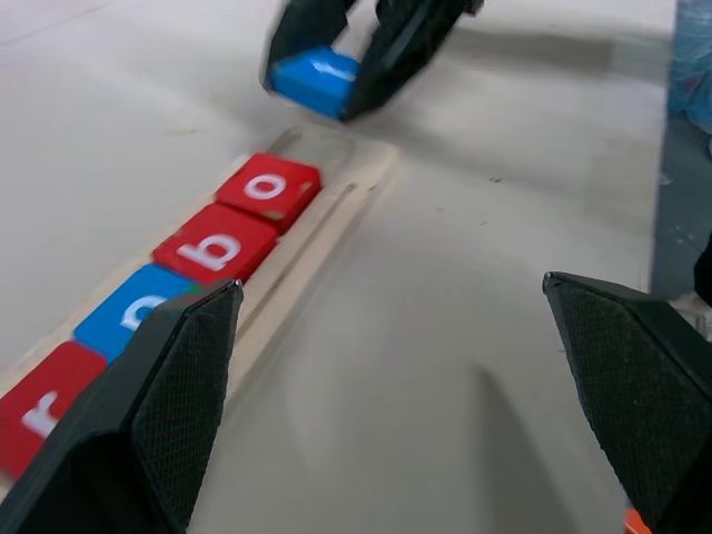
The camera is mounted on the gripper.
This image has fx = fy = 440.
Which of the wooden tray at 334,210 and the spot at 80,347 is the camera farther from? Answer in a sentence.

The wooden tray at 334,210 is the more distant one.

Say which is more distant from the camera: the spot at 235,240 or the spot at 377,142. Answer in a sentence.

My answer is the spot at 377,142.

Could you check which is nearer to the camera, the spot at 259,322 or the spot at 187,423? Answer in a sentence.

The spot at 187,423 is closer.

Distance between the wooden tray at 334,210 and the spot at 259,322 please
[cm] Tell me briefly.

~5.8 centimeters

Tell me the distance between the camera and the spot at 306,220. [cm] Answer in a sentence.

The camera is 17.0 centimeters from the spot at 306,220.

